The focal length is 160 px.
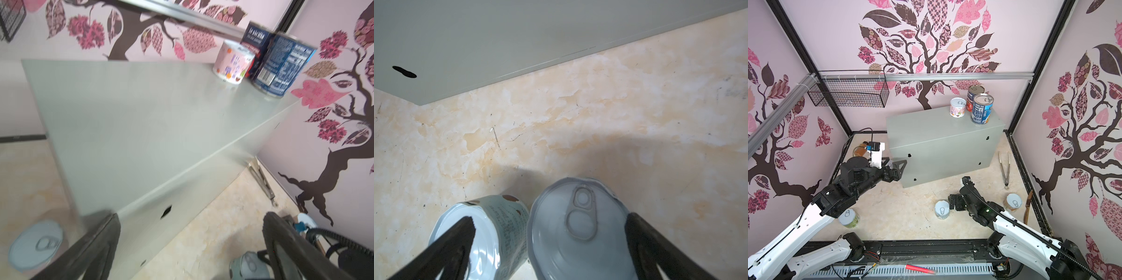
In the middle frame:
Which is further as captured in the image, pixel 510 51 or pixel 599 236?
pixel 510 51

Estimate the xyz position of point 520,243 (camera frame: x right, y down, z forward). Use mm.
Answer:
(-37, 87, 144)

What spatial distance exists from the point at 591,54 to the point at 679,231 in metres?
0.191

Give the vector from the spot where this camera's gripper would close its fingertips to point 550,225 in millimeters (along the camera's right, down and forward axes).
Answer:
(0, 11, 18)

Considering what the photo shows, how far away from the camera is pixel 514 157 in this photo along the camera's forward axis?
0.197 metres

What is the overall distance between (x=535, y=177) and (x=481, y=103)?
5.31 inches

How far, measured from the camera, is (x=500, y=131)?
0.209 meters

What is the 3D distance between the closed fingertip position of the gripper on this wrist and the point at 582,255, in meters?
0.032

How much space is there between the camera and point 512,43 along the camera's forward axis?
0.164 meters

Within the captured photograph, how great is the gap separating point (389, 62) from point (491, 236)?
21.5 cm

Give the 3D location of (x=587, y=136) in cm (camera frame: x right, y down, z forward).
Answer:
(2.8, -0.4, 18.0)

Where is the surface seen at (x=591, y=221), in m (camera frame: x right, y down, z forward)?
(0.020, 0.050, 0.107)

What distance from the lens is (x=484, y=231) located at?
4.84 inches

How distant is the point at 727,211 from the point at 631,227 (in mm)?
107

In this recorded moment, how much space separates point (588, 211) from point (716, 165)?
12.6cm

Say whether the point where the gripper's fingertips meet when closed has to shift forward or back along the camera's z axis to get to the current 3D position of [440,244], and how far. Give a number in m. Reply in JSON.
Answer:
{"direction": "back", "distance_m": 0.027}

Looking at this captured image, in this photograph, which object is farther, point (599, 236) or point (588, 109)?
point (588, 109)

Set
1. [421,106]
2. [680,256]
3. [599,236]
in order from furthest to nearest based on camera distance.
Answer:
[421,106] → [599,236] → [680,256]

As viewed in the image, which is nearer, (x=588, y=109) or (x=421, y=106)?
(x=588, y=109)

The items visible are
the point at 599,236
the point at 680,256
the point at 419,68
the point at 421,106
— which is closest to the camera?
the point at 680,256

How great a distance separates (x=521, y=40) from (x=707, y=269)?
25.3 centimetres

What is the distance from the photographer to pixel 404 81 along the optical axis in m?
0.196

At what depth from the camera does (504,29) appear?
148 millimetres

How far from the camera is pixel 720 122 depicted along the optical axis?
154mm

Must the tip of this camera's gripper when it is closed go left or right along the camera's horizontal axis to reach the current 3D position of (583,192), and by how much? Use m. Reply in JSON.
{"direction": "right", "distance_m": 0.024}

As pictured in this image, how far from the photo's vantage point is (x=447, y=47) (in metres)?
0.157

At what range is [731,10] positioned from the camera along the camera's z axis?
16.6 cm
